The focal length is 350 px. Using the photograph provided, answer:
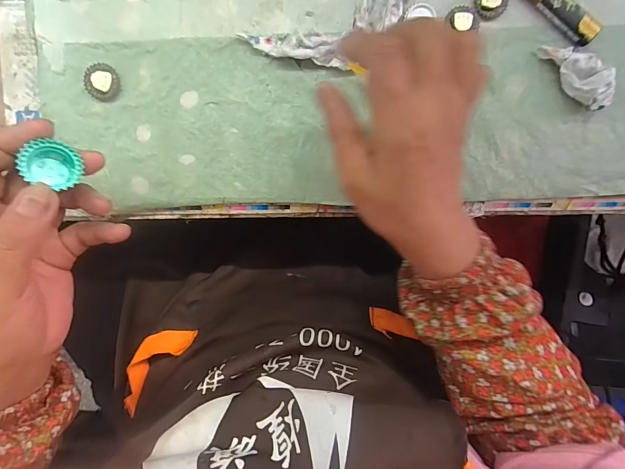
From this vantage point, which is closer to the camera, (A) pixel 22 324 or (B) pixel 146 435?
(A) pixel 22 324

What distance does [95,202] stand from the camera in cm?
23.0

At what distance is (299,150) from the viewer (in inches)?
11.87

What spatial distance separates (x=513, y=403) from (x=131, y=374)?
0.359 m

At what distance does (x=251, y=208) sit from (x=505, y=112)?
237 mm

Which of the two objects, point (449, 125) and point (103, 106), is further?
point (103, 106)

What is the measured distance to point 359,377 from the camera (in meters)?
0.290

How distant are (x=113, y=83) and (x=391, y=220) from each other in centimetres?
25.5

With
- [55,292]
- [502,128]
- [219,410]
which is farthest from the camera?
[502,128]

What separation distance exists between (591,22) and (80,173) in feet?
1.323

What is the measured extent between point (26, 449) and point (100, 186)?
0.197 meters

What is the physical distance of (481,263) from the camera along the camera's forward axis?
0.797ft

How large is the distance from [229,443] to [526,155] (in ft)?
1.112

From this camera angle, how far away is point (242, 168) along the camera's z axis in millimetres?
301

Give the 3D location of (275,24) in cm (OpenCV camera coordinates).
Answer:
(-3.2, -17.8, 28.9)

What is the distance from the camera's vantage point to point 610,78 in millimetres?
287

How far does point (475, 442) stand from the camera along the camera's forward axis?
0.311m

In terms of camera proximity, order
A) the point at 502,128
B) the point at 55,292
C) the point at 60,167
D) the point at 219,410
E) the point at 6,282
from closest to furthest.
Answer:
the point at 6,282
the point at 60,167
the point at 55,292
the point at 219,410
the point at 502,128

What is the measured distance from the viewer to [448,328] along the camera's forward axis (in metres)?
0.252

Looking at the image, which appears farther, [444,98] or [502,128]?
[502,128]

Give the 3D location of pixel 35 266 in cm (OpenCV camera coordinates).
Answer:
(-19.0, 2.2, 23.1)

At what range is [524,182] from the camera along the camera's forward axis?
0.314m

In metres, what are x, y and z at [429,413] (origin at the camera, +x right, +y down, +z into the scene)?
(0.070, 0.107, 0.216)
